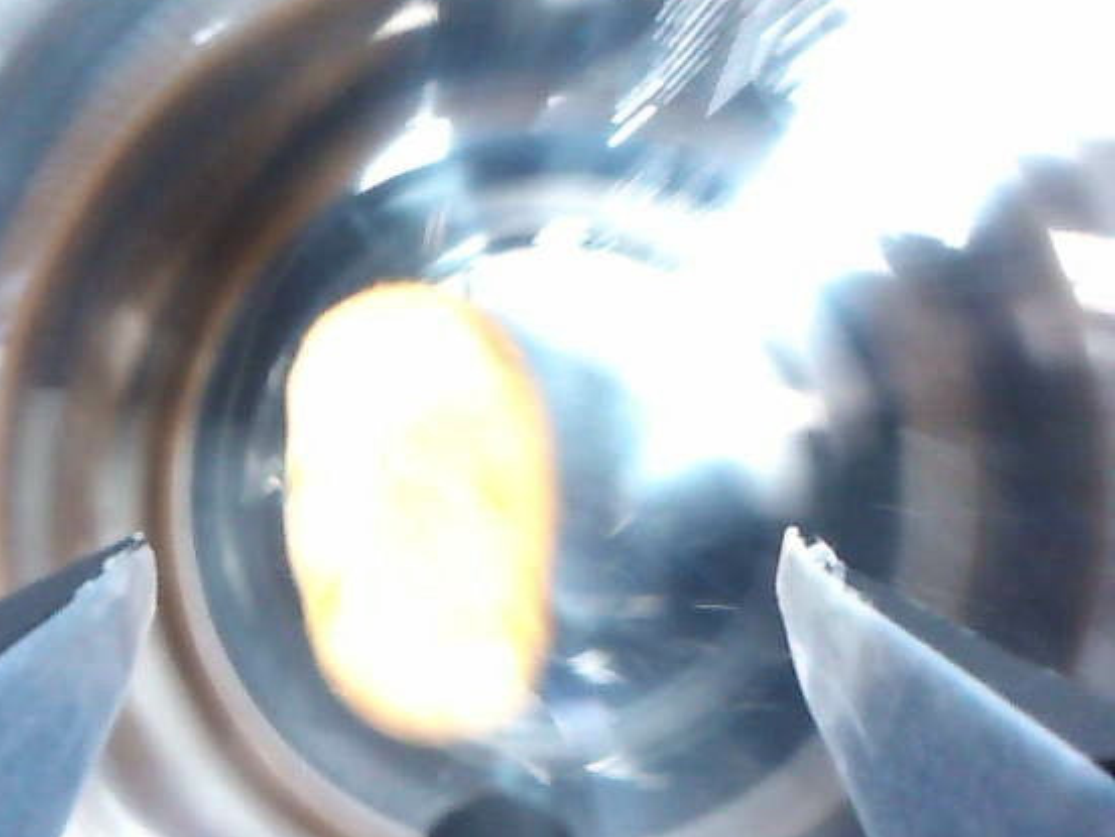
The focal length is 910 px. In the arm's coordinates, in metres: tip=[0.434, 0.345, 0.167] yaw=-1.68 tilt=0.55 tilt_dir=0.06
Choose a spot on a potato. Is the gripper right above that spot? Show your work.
Potato: pixel (420, 511)
Where the gripper would land: (513, 588)
Gap right in the picture: about -0.018 m
Gap up in the picture: about 0.014 m
Picture right, in the arm's axes = (cos(yaw), sin(yaw)) = (cos(-1.68), sin(-1.68)) = (-0.109, -0.994)
Picture up, in the arm's axes = (-sin(yaw), cos(yaw)) = (0.994, -0.109)
Move = gap right * picture right + gap up * picture up = -0.018 * (-0.109, -0.994) + 0.014 * (0.994, -0.109) = (0.016, 0.016) m
Target = tip + move = (0.434, 0.345) + (0.016, 0.016) = (0.450, 0.361) m
Distance to move = sqrt(0.016^2 + 0.016^2) = 0.023 m
Lined up (within 0.02 m)? 0.023 >= 0.02, so no
